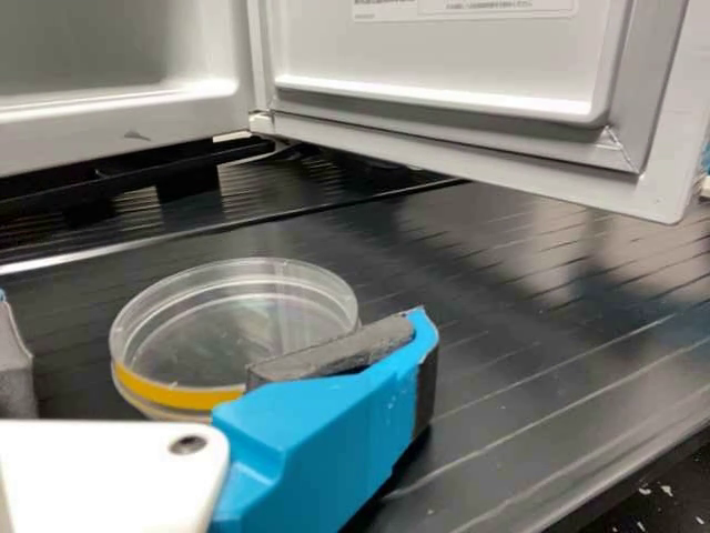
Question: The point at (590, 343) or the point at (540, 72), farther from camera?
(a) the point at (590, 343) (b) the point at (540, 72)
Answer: b

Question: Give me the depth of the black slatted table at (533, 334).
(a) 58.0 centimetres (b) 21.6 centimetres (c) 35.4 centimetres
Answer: b

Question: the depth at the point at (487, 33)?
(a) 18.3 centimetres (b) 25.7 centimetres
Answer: b

